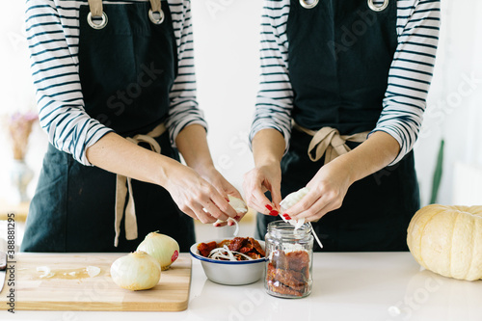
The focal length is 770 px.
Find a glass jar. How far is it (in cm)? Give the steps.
Location: (288, 260)
Edges: (288, 223), (289, 297)
Size in pixels = sqrt((289 - 288)^2 + (297 - 223)^2) = 74 px
Physical size ≈ 13.0 cm
Depth = focal length * physical size / size in pixels = 770 * 13.0 / 74 = 135.3 cm
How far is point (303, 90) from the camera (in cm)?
173.6
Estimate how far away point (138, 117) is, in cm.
169.4
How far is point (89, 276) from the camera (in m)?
1.402
